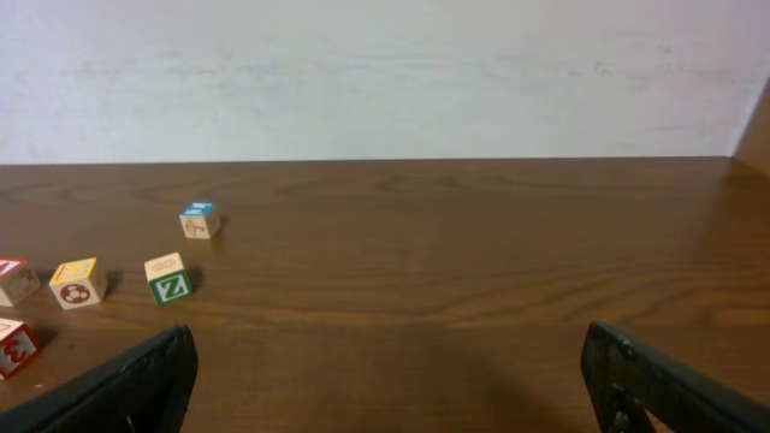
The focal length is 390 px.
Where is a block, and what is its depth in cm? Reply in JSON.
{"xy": [78, 282], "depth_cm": 33.5}
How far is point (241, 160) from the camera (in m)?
0.616
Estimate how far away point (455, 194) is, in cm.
51.5
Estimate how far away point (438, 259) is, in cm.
39.8
